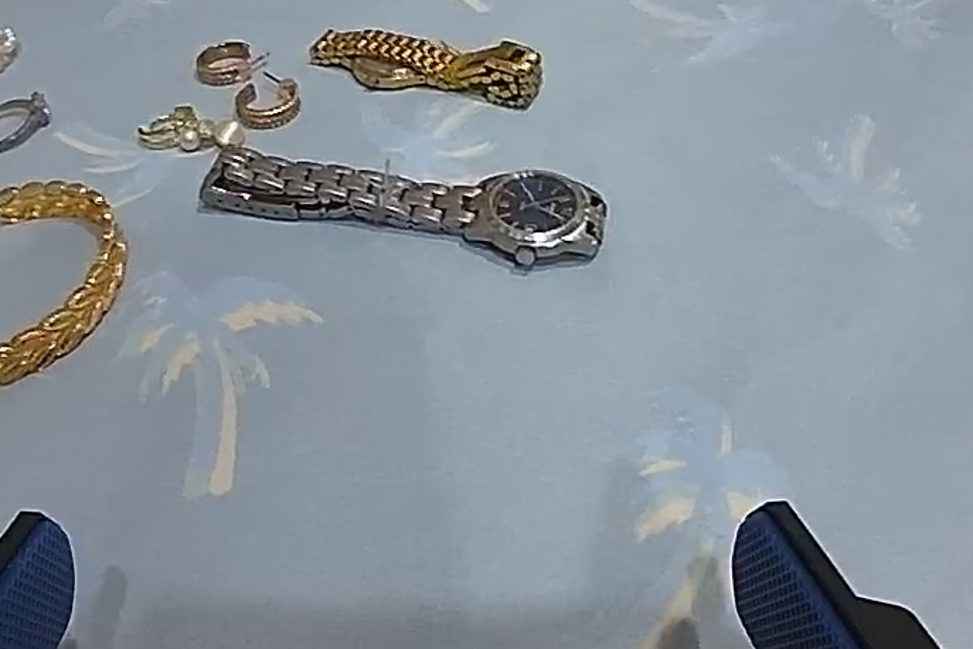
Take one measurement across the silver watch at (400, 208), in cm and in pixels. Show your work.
Real size ≈ 9.2 cm
Endpoints: (200, 192), (603, 225)
Apparent size = √((603 − 200)² + (225 − 192)²) = 404 px
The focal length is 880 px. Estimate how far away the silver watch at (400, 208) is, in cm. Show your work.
Distance = focal length × real size ÷ apparent size = 880 × 9.2 ÷ 404 = 20.0 cm
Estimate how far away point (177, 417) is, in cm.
16.3
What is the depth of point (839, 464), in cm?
14.6
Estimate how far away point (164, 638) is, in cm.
13.2
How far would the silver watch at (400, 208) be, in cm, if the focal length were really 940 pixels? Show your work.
Distance = focal length × real size ÷ apparent size = 940 × 9.2 ÷ 404 = 21.4 cm
